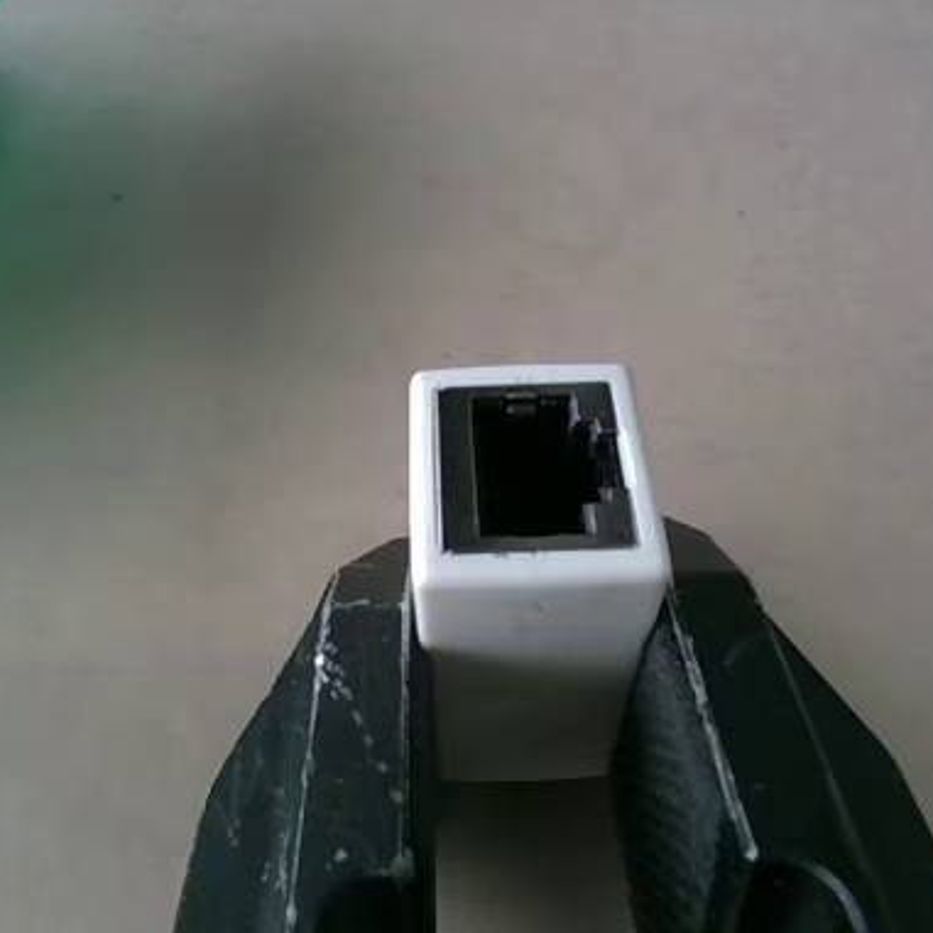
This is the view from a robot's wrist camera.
Give your best guess for how wide the coupler at x=525, y=559 is.
Options: 2cm | 16cm | 8cm | 4cm
2cm
How long is it, the coupler at x=525, y=559?
Options: 8cm | 2cm | 4cm | 16cm
4cm
